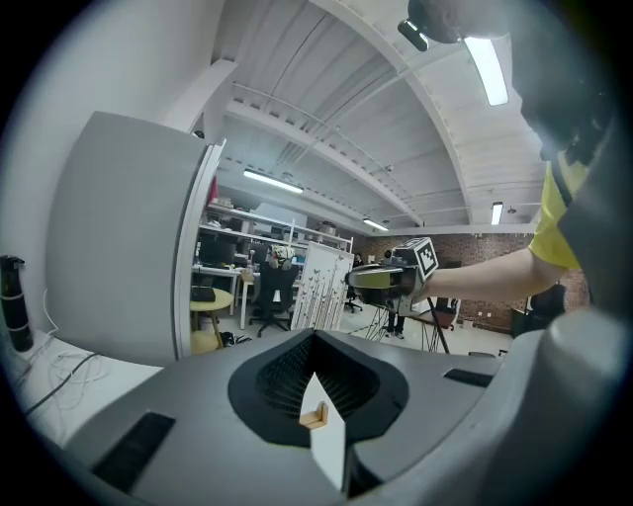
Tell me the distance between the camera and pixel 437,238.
12.8 feet.
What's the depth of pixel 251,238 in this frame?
9.6 feet.
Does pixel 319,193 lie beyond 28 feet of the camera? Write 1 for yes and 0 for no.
0
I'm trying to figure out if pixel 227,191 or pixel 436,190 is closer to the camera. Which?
Pixel 436,190.
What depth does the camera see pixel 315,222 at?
16.0 feet.
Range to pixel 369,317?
11.0 feet.
